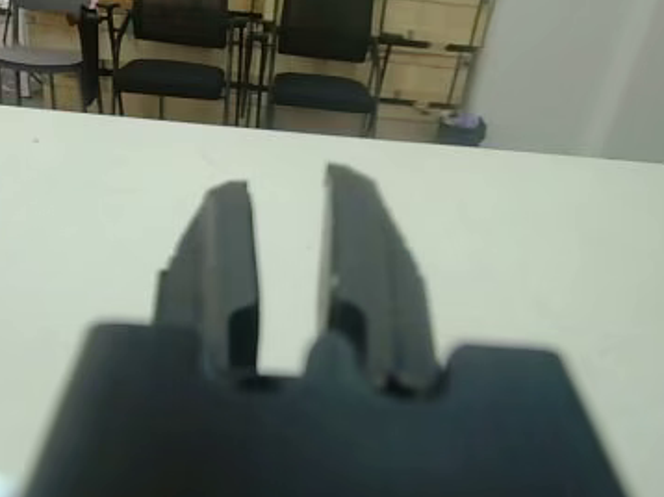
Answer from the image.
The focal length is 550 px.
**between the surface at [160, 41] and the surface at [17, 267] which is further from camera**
I think the surface at [160, 41].

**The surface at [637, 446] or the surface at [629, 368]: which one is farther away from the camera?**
I'd go with the surface at [629, 368].

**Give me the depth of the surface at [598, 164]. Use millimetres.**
Approximately 675 mm.

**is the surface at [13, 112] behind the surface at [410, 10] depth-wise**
No

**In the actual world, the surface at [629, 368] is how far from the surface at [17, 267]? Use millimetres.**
roughly 354 mm

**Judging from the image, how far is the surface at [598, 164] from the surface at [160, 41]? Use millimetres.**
~2104 mm

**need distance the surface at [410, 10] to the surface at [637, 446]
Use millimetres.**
I get 2670 mm.

